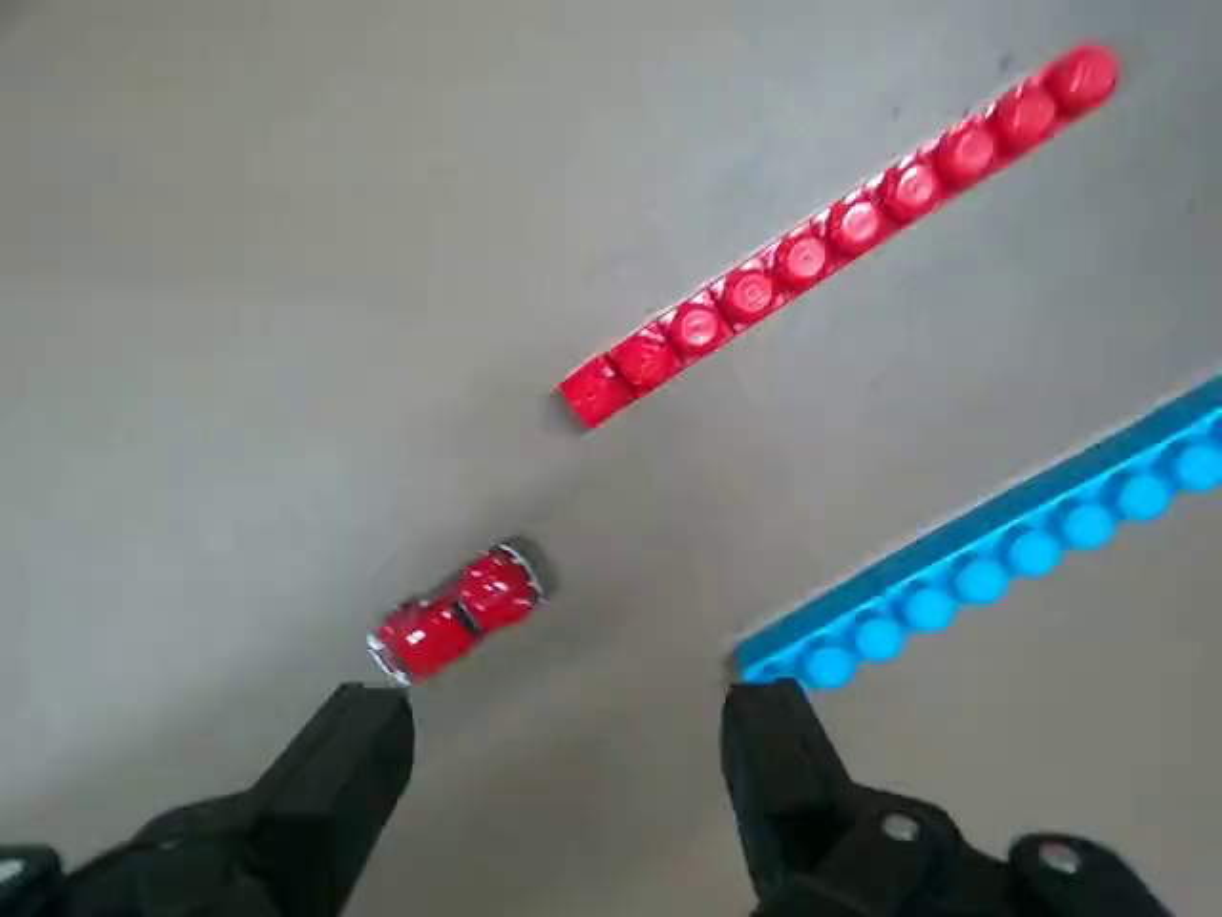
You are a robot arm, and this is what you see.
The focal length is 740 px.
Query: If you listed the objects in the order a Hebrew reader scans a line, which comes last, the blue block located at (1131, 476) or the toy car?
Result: the toy car
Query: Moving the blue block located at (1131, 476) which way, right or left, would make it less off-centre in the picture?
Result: left
